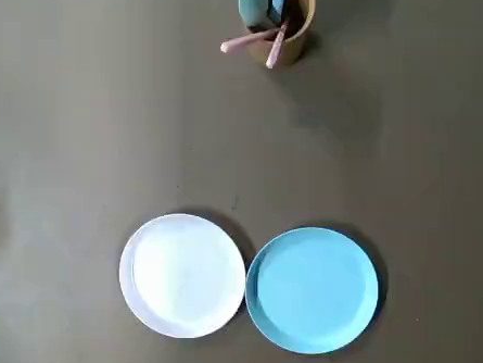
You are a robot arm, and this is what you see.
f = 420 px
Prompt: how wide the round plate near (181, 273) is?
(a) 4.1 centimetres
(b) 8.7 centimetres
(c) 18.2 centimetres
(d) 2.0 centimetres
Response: (c) 18.2 centimetres

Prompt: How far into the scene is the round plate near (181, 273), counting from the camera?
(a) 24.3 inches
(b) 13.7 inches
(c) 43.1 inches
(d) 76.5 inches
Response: (a) 24.3 inches

